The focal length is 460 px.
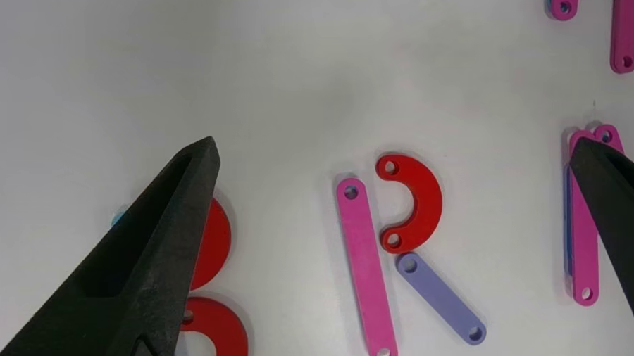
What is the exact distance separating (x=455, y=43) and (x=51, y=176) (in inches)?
11.09

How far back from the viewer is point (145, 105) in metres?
0.303

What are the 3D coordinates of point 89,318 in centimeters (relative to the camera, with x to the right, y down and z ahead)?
(-3.6, 2.2, 7.6)

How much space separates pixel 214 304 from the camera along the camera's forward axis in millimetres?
303

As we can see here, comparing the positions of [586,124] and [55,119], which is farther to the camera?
[586,124]

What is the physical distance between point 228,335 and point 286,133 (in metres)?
0.138

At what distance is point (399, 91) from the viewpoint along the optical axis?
314 mm

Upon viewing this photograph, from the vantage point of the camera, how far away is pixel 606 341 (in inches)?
13.00

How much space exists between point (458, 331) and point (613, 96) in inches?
8.45

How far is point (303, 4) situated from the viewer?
1.013 feet

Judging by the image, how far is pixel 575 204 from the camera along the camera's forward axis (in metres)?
0.316

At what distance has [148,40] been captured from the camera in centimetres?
30.3

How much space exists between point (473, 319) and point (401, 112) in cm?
15.8

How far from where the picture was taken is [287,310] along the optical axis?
31.2 centimetres

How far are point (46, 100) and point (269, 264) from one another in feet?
0.570

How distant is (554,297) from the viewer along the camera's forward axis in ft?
1.070

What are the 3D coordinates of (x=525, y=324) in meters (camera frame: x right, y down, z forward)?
(0.156, 0.110, 0.325)

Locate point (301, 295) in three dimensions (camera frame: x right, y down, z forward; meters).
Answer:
(-0.010, 0.080, 0.312)

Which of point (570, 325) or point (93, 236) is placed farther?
point (570, 325)

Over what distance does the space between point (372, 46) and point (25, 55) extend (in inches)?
8.64

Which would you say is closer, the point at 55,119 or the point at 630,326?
the point at 55,119
